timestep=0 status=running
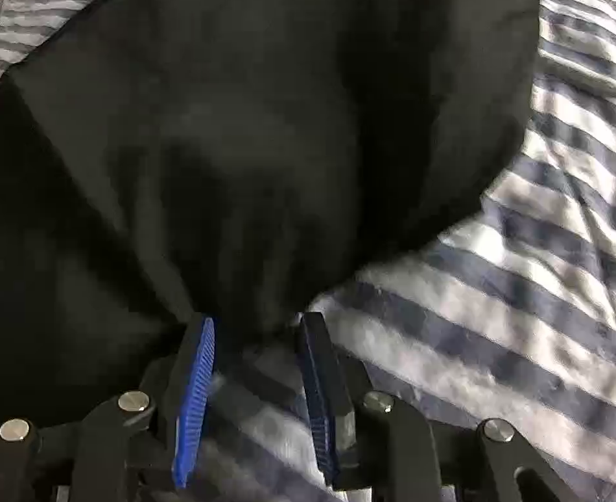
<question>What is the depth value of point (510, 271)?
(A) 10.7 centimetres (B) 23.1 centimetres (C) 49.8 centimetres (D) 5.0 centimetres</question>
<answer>(A)</answer>
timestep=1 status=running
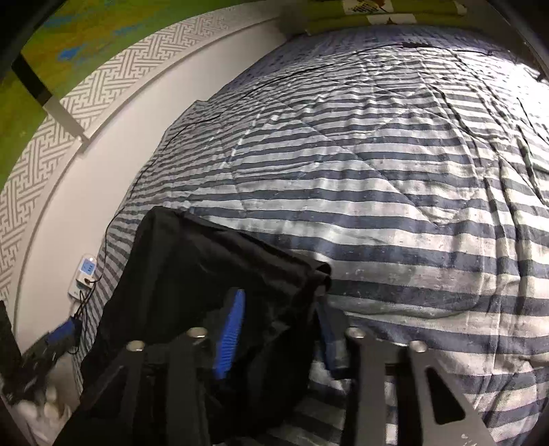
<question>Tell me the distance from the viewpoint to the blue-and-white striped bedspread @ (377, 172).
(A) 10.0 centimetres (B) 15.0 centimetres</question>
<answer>(B)</answer>
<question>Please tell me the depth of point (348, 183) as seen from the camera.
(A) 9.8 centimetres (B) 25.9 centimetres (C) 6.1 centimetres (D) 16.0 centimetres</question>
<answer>(D)</answer>
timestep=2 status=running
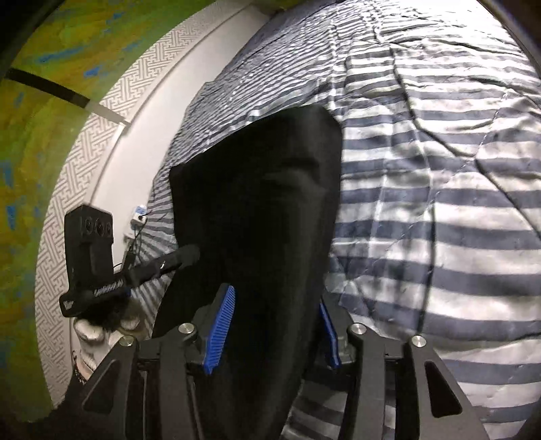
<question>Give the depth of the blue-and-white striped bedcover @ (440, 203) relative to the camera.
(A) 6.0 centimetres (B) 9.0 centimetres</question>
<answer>(B)</answer>
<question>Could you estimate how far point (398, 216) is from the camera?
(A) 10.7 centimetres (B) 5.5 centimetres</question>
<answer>(A)</answer>
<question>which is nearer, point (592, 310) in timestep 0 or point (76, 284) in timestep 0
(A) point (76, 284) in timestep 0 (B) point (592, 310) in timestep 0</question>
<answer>(B)</answer>
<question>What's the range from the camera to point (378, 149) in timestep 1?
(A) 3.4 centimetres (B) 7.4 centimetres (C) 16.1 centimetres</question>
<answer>(C)</answer>
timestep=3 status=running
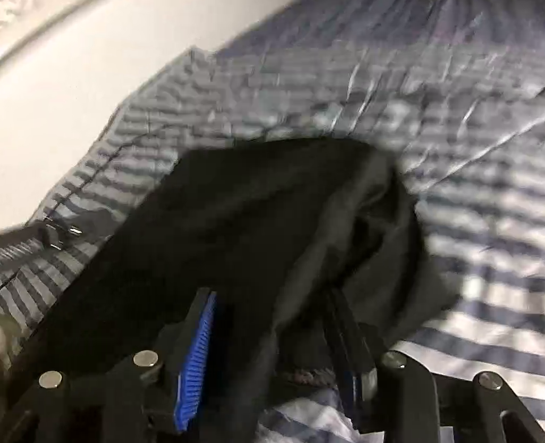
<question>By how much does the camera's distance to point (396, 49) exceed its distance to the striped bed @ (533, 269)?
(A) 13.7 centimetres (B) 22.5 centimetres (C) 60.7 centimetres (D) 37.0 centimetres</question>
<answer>(B)</answer>
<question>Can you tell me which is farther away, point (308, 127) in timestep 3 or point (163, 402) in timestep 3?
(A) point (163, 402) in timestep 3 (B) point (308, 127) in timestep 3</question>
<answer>(B)</answer>
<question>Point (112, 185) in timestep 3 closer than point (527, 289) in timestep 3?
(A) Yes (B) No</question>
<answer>(B)</answer>
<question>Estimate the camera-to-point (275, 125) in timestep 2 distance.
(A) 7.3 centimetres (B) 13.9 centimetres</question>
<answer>(B)</answer>
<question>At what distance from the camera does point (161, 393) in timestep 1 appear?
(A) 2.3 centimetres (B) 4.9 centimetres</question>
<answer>(B)</answer>
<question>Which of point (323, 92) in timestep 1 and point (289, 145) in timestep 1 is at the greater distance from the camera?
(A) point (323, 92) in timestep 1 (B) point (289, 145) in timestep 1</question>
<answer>(A)</answer>
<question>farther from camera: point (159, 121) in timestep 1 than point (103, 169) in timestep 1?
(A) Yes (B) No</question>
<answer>(A)</answer>
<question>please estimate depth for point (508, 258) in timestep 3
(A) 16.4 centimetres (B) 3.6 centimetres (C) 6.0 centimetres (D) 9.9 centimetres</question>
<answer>(A)</answer>
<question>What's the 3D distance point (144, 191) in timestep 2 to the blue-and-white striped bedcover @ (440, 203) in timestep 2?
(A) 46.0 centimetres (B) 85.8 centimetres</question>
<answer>(B)</answer>
